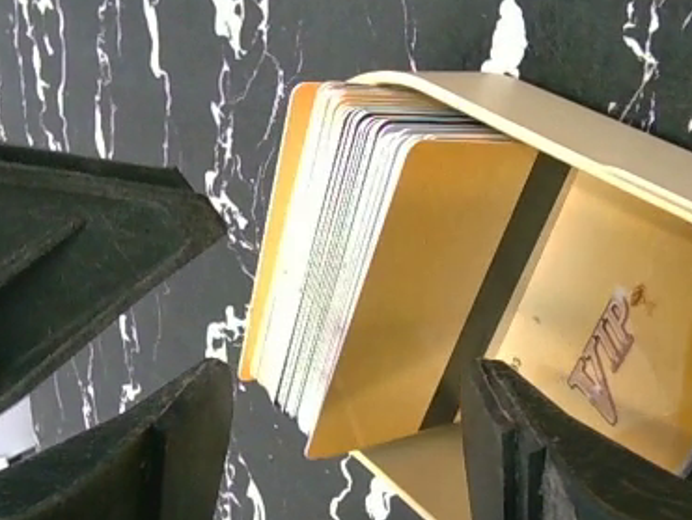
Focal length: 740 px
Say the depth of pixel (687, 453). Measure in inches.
About 5.9 inches.
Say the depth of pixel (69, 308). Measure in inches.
About 7.1 inches.
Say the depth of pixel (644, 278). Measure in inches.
About 6.0 inches.
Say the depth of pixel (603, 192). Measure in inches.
About 6.1 inches.
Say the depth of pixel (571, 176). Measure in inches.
About 6.3 inches.
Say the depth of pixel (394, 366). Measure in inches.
About 6.8 inches.
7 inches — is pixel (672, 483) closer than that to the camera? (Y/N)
Y.
